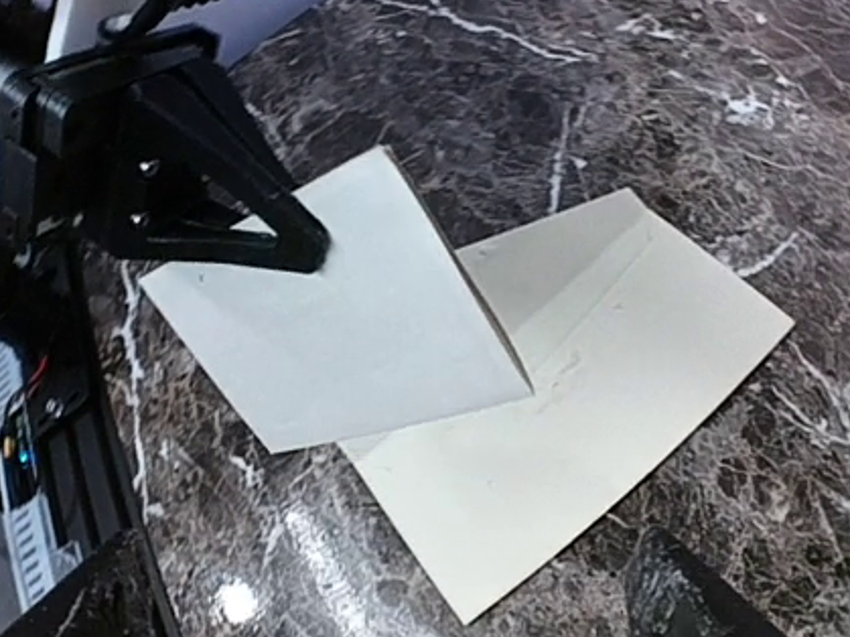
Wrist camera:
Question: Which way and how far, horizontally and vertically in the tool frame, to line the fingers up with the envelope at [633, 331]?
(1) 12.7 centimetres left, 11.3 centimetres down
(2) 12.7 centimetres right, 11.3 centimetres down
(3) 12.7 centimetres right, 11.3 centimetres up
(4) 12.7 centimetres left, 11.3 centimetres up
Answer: 2

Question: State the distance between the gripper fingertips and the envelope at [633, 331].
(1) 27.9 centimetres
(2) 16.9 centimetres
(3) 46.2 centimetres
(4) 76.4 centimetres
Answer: 1

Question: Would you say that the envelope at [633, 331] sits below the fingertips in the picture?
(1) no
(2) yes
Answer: 1

